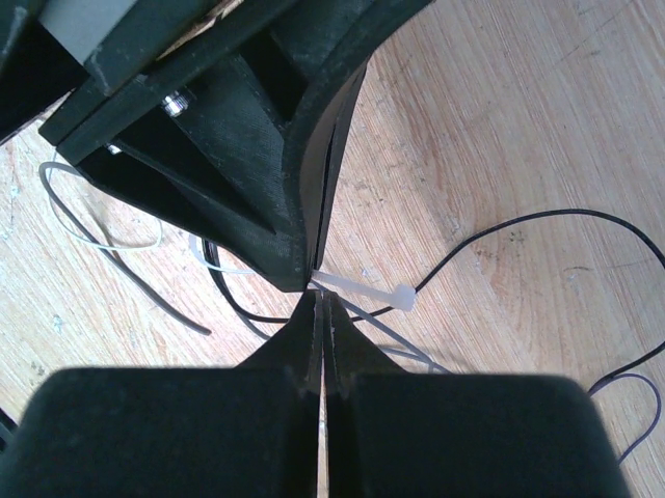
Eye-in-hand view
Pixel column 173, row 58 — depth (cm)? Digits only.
6.1
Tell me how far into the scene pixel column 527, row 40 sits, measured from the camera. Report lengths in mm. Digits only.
209
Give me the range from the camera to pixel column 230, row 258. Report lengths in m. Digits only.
0.247
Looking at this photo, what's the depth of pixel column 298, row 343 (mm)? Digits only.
93
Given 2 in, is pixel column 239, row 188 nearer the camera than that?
Nope.
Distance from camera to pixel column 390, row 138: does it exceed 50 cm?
Nope.
